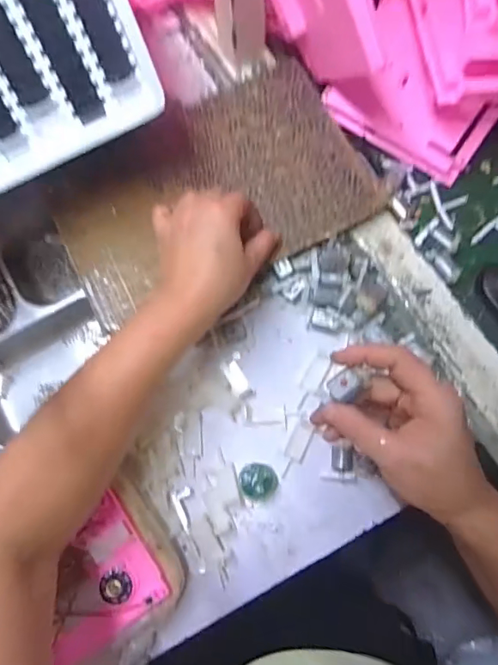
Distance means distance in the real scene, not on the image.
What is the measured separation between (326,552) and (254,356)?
189 millimetres

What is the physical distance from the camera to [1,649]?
23.7 cm

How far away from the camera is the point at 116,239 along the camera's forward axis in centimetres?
47.1

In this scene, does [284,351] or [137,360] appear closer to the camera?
[137,360]

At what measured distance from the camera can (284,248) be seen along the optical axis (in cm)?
47.0

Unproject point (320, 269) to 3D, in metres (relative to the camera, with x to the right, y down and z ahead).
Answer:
(0.067, -0.058, 0.474)

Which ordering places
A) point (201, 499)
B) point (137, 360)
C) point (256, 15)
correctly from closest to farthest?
point (137, 360)
point (201, 499)
point (256, 15)

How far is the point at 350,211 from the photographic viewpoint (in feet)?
1.557

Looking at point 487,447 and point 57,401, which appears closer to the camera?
point 57,401

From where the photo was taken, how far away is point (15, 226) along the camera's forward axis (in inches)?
19.34

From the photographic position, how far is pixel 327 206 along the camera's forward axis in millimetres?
477

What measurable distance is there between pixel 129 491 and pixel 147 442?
4.7 centimetres

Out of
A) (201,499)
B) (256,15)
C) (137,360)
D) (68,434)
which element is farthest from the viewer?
(256,15)

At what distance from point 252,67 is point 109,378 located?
374 millimetres

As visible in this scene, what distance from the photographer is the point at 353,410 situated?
1.078ft

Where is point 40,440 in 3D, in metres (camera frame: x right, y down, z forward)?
(-0.136, 0.071, 0.308)

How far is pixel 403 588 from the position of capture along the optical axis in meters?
0.924

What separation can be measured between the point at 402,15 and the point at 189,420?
0.443 metres

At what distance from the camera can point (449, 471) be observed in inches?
12.49

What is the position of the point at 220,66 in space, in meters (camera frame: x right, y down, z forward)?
(-0.033, -0.284, 0.553)

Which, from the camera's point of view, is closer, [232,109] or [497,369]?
[497,369]

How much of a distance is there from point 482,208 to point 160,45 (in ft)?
1.289

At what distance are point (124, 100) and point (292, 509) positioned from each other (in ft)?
1.214
